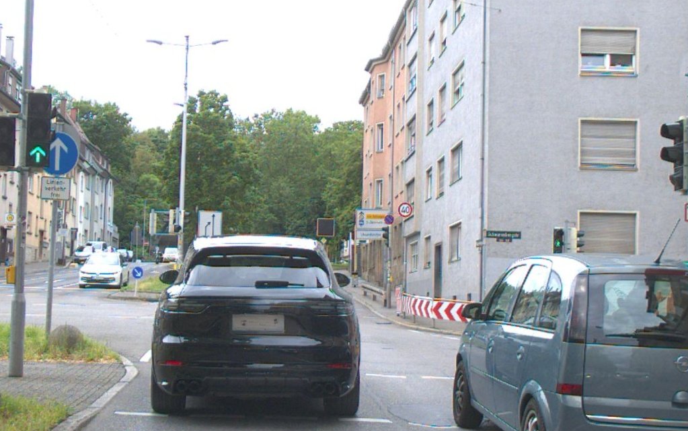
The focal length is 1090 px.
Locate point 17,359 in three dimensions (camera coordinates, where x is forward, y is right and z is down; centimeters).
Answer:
(1388, -425, 178)

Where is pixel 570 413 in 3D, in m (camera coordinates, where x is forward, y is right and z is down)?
(7.18, 1.47, 1.22)

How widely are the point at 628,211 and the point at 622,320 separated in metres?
27.1

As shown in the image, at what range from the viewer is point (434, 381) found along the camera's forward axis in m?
13.7

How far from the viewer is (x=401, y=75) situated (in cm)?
5562

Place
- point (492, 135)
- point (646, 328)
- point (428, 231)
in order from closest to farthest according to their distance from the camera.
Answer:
point (646, 328) < point (492, 135) < point (428, 231)

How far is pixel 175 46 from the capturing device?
43.7 meters

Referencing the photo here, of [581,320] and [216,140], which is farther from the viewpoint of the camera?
[216,140]

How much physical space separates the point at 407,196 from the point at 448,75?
10.6 m

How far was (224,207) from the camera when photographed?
217 ft

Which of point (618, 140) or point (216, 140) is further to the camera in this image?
point (216, 140)

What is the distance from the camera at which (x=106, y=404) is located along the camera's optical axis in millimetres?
10380

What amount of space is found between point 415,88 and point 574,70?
17063 mm

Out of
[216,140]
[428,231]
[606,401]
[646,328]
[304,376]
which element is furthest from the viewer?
[216,140]

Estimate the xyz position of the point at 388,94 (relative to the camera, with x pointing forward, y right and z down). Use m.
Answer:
(61.53, 2.46, -6.48)

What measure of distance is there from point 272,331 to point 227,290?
20.2 inches

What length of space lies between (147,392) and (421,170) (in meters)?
36.8

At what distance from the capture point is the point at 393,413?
413 inches

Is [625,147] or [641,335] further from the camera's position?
[625,147]

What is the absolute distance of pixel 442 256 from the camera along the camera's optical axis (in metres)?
43.1

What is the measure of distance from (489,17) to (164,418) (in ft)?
87.2

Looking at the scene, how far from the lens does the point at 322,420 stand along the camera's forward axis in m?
9.87

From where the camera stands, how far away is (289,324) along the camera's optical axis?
367 inches
